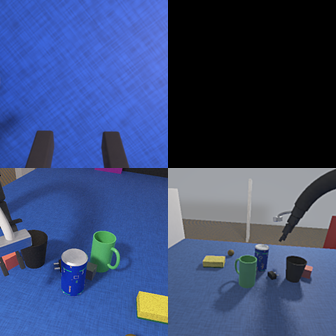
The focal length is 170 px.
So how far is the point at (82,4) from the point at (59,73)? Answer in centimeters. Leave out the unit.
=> 8.9
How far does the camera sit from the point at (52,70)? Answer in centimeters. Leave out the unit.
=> 21.6
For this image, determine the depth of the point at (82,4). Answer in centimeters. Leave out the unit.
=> 20.6
